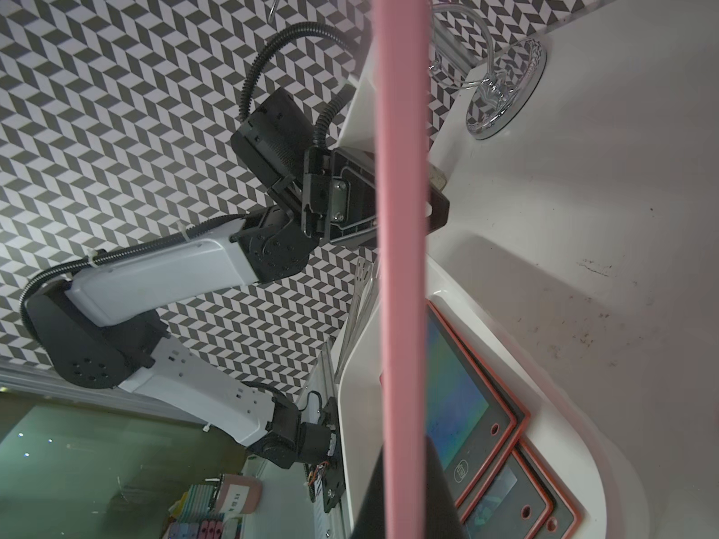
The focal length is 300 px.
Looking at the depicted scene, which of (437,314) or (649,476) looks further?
(437,314)

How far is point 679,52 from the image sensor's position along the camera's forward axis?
0.24 metres

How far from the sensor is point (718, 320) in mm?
160

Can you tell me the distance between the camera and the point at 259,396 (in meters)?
0.50

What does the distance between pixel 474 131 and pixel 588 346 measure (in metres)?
0.35

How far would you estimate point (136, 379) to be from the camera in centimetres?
38.2

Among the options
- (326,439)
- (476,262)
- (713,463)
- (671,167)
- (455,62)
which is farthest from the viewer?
(455,62)

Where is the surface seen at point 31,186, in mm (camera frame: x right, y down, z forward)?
(-585, -138, 590)

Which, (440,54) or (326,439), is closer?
(326,439)

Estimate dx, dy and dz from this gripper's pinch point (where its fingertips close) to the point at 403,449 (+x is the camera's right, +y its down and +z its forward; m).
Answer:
(0.000, -0.025, -0.044)

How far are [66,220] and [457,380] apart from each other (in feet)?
2.46

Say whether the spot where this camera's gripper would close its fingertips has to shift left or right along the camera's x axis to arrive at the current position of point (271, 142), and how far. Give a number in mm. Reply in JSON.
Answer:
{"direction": "left", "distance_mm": 84}

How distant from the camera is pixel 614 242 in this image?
0.23 metres

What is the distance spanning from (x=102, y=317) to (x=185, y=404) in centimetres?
15.3

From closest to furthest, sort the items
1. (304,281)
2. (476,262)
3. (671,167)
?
(671,167)
(476,262)
(304,281)

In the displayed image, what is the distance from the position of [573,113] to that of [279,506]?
0.40 meters

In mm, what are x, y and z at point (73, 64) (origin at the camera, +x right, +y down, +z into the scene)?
(-483, -323, 558)

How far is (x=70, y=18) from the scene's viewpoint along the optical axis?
54.3 cm

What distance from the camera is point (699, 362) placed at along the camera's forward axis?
0.16m

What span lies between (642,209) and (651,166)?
35mm

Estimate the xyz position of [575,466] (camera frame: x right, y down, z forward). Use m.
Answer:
(0.148, 0.126, 0.193)

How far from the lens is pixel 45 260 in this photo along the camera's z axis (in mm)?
628

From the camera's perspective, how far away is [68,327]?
325 millimetres

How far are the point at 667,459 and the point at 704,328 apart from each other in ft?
0.25

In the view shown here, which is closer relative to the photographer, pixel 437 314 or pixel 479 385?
pixel 479 385

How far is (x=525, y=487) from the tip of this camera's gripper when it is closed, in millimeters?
190

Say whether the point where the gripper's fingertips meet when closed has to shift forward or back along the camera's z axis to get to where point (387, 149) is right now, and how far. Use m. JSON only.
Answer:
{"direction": "back", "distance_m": 0.052}
